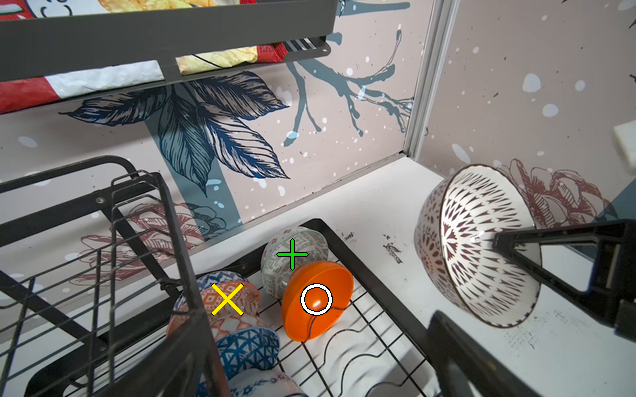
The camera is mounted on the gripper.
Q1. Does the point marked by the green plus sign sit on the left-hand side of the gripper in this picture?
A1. Yes

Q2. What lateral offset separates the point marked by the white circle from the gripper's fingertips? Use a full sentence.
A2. The horizontal offset in the image from the tool tip to the point marked by the white circle is 0.3 cm right.

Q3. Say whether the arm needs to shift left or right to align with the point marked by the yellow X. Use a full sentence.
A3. The point marked by the yellow X is positioned to the gripper's left.

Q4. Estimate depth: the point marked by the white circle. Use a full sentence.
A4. Seen from the camera, the point marked by the white circle lies at a depth of 32.0 cm.

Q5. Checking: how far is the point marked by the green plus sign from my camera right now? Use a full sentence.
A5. The point marked by the green plus sign is at a depth of 33.8 cm.

